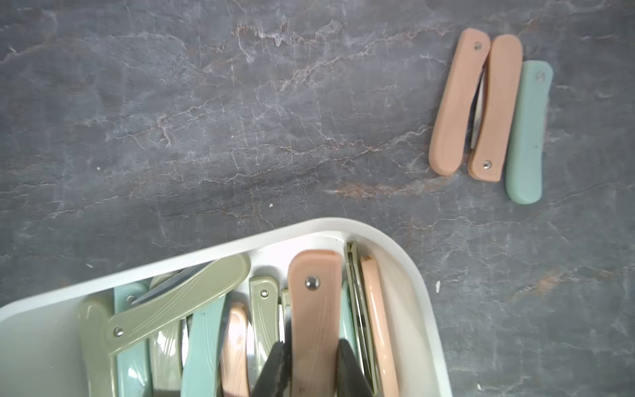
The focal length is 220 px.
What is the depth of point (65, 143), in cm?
17.4
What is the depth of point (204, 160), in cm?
17.4
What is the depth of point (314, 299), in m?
0.082
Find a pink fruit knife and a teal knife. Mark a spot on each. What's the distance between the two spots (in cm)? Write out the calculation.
Pink fruit knife: at (315, 310), depth ~ 8.3 cm
Teal knife: at (528, 138), depth ~ 16.4 cm
Offset in the image plane ~ 17.9 cm
Depth offset = 16.4 - 8.3 = 8.1 cm
Distance = sqrt(offset in the image plane**2 + depth offset**2) = sqrt(17.9**2 + 8.1**2) = 19.6 cm
